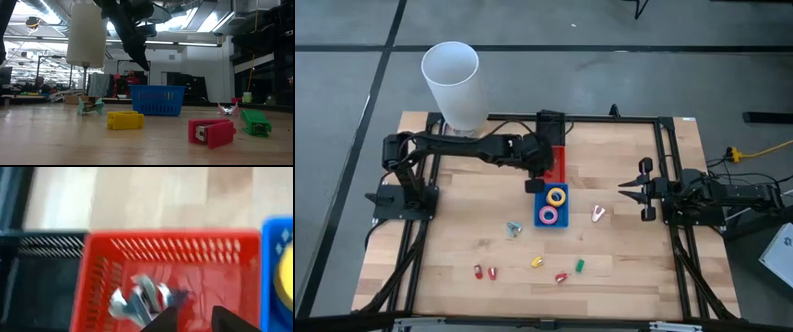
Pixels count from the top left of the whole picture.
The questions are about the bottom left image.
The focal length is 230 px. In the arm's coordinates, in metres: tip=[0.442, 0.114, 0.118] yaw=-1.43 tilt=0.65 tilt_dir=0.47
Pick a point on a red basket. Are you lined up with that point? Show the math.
Red basket: pixel (170, 267)
Going straight down, the gripper lands at: (213, 327)
Error right in the image ≈ -0.042 m
Error up in the image ≈ 0.061 m
Image right, in the arm's axes = (cos(yaw), sin(yaw)) = (cos(-1.43), sin(-1.43)) = (0.140, -0.990)
Image up, in the arm's axes = (-sin(yaw), cos(yaw)) = (0.990, 0.140)
Move = error right * image right + error up * image up = -0.042 * (0.140, -0.990) + 0.061 * (0.990, 0.140) = (0.055, 0.050) m
Goal = tip + move = (0.442, 0.114) + (0.055, 0.050) = (0.497, 0.164) m
Distance to move = sqrt(0.055^2 + 0.050^2) = 0.074 m
Lined up (within 0.02 m)? 0.074 >= 0.02, so no
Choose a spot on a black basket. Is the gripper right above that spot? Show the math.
Black basket: pixel (13, 299)
Going straight down, the gripper lands at: (213, 327)
Error right in the image ≈ -0.240 m
Error up in the image ≈ 0.036 m
Image right, in the arm's axes = (cos(yaw), sin(yaw)) = (cos(-1.43), sin(-1.43)) = (0.140, -0.990)
Image up, in the arm's axes = (-sin(yaw), cos(yaw)) = (0.990, 0.140)
Move = error right * image right + error up * image up = -0.240 * (0.140, -0.990) + 0.036 * (0.990, 0.140) = (0.002, 0.243) m
Goal = tip + move = (0.442, 0.114) + (0.002, 0.243) = (0.444, 0.357) m
Distance to move = sqrt(0.002^2 + 0.243^2) = 0.243 m
Lined up (within 0.02 m)? 0.243 >= 0.02, so no
